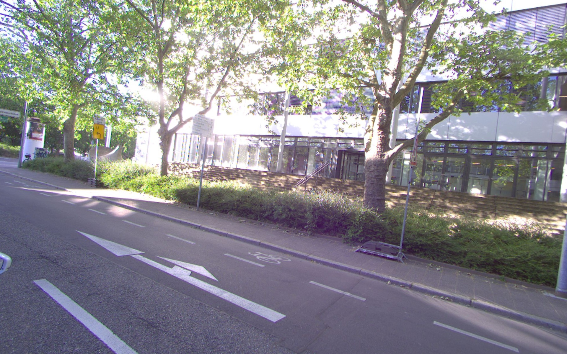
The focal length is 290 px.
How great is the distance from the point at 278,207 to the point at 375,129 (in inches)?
148

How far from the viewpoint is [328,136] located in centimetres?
2279

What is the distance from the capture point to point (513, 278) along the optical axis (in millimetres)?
6402

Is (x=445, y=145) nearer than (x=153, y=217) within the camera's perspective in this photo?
No

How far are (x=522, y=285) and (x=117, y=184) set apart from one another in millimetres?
15938

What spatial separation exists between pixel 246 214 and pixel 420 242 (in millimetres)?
5736

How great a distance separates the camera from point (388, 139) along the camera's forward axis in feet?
28.4

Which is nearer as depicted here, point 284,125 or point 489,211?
point 489,211

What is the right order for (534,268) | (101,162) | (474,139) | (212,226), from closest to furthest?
1. (534,268)
2. (212,226)
3. (101,162)
4. (474,139)

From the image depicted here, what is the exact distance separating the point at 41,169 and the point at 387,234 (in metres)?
22.7

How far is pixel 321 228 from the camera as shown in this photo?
30.2ft

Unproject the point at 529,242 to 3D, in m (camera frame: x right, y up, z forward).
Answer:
(5.77, -1.30, 6.87)

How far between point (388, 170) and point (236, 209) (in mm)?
5417

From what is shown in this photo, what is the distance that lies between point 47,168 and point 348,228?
67.3 feet

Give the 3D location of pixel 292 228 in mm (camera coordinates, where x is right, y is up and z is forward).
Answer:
(239, -1351, 9329)

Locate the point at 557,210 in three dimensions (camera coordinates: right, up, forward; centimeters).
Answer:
(1131, -102, 1209)

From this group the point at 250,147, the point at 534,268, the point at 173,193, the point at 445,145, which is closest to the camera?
the point at 534,268

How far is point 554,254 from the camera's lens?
651cm

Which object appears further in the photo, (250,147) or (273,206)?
(250,147)

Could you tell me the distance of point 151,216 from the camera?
31.7 feet

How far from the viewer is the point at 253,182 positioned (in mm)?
19226

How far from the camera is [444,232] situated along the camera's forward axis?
25.1 ft

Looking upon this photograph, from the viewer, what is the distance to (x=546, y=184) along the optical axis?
16.1 metres
